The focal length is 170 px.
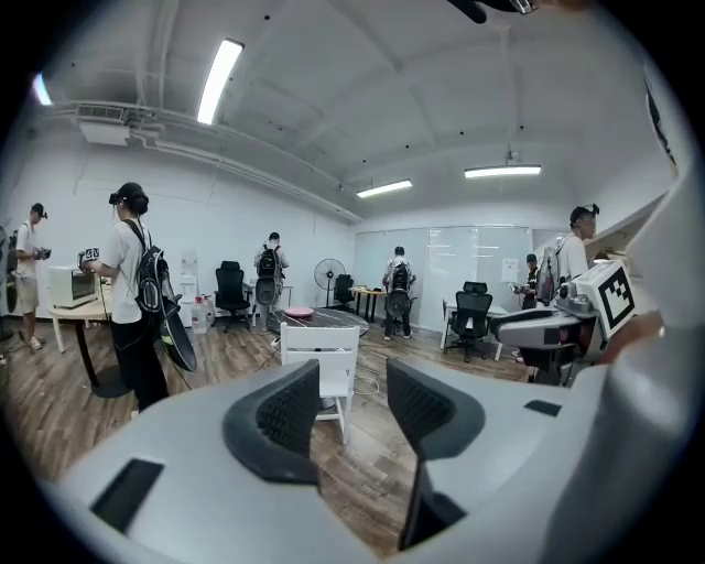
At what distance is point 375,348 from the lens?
2.408 m

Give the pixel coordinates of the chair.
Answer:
(321,358)

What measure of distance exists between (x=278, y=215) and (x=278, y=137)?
164.3cm

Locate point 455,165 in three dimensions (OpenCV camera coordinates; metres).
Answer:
(2.126, -2.415, 2.756)

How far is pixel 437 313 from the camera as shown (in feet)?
11.174

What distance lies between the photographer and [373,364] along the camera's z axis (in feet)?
6.388

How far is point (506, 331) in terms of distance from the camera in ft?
0.509

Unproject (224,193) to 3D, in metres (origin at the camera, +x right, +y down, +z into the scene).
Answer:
(-2.394, -1.620, 2.404)

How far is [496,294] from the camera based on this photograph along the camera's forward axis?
267.5 cm

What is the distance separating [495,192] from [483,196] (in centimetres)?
28.4

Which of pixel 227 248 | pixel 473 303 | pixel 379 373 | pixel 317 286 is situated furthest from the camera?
pixel 317 286

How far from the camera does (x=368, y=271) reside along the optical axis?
454.6 cm

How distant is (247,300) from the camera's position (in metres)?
2.625

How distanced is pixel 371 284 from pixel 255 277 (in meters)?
2.845

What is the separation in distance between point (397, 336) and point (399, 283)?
3.418 ft

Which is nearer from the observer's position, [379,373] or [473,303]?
[379,373]

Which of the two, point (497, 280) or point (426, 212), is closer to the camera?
point (497, 280)

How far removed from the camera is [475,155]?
230.1cm
